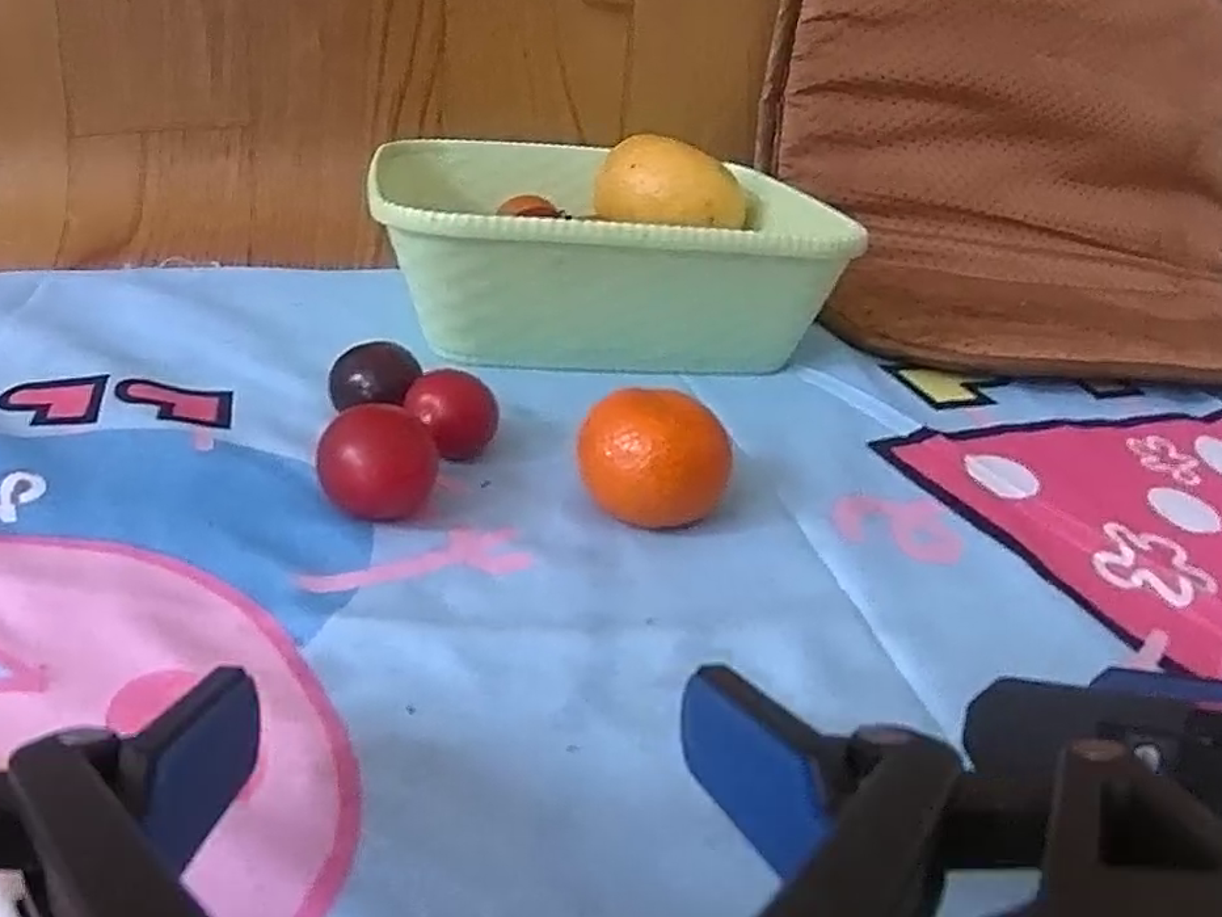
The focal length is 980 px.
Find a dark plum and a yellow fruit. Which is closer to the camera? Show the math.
Dark plum: at (373, 374), depth ≈ 27.3 cm
Yellow fruit: at (668, 184), depth ≈ 38.3 cm
Compare the depths: 27.3 < 38.3
Closer to the camera: dark plum
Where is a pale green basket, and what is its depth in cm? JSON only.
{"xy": [599, 312], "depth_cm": 30.9}
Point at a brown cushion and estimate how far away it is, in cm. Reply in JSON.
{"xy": [1025, 135], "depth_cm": 45.4}
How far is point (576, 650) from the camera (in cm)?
20.1
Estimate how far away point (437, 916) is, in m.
0.143
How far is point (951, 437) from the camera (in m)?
0.295
